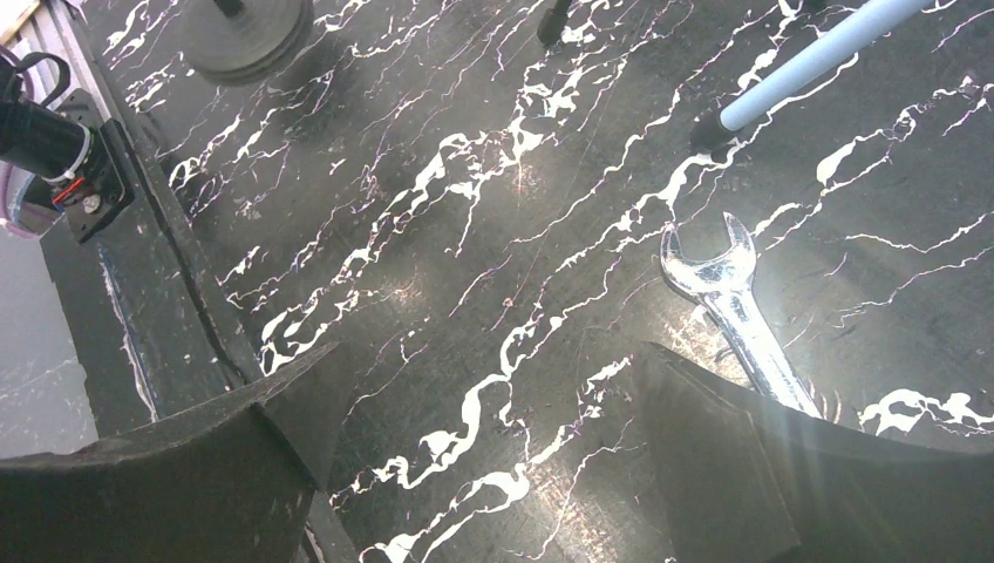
What forward distance along the gripper's pointing direction separates the fingertips from the wrench seen at column 733, row 306 (mm)? Just the number. -> 74
Check: the wrench seen at column 733, row 306 lies to the left of the end effector? Write 1 for yes and 0 for no. -> 0
